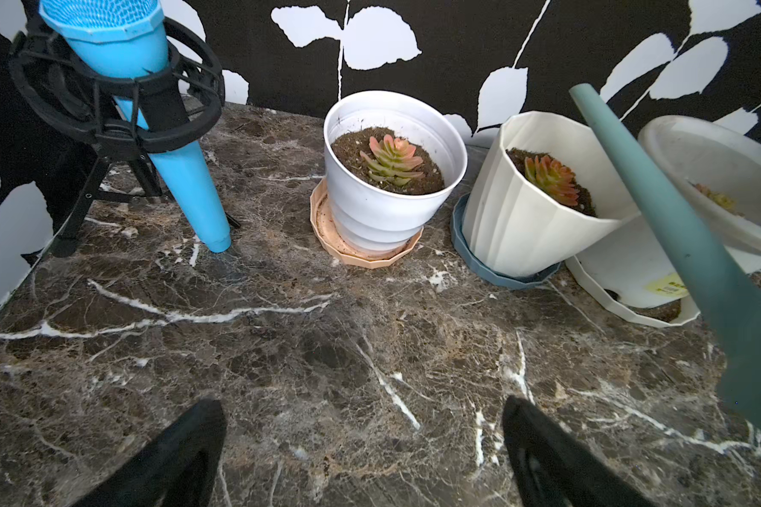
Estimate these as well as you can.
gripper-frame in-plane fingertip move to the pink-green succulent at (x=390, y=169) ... right 2.6cm / up 2.9cm
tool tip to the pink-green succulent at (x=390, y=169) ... 20.9cm
